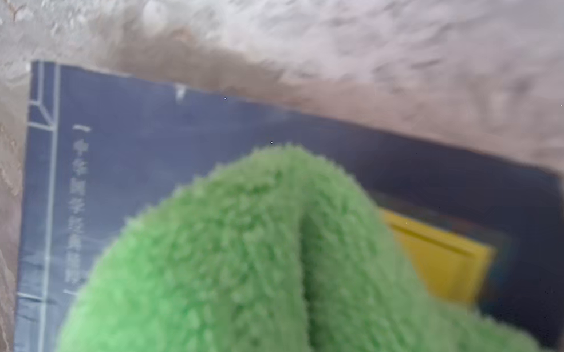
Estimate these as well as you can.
the spot at pixel (131, 94) to the spot at pixel (115, 155) straight line (millimetres): 16
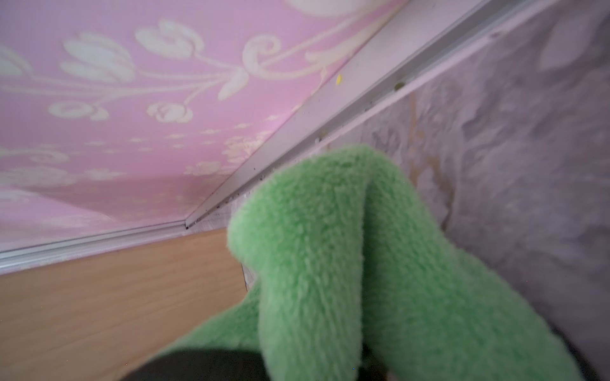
the spot at pixel (105, 351) to the spot at pixel (262, 125) straight line (millimetres): 211
